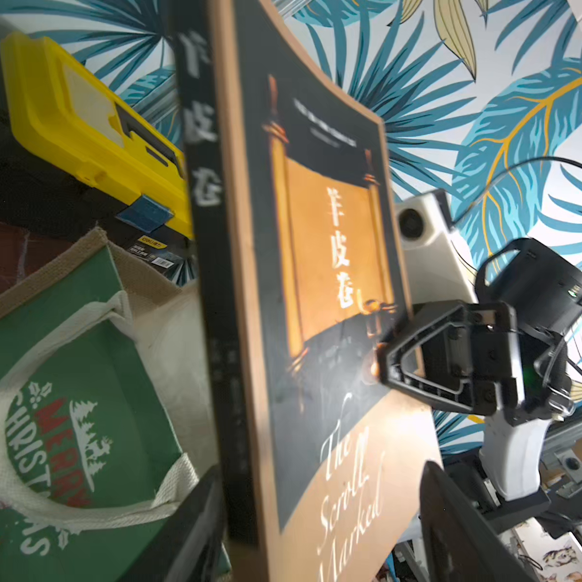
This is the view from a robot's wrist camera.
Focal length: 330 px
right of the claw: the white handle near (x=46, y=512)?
no
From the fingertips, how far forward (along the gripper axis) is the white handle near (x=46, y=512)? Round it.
about 0.07 meters
